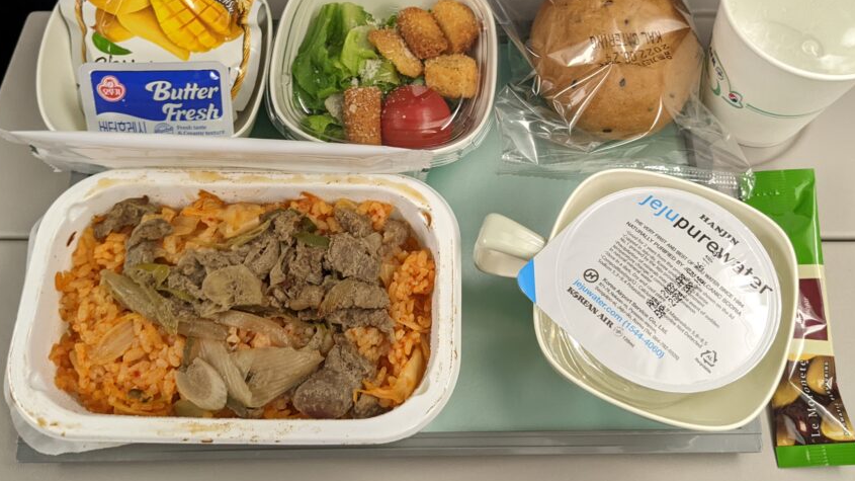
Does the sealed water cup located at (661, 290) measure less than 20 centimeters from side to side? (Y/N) Y
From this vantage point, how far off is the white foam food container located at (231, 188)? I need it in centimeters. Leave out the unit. 37.2
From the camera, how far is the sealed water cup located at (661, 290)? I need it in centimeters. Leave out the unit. 34.1
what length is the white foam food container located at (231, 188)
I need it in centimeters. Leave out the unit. 15.8
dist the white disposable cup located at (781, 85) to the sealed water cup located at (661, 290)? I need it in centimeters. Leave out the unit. 8.6
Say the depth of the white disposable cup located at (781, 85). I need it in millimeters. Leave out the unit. 352
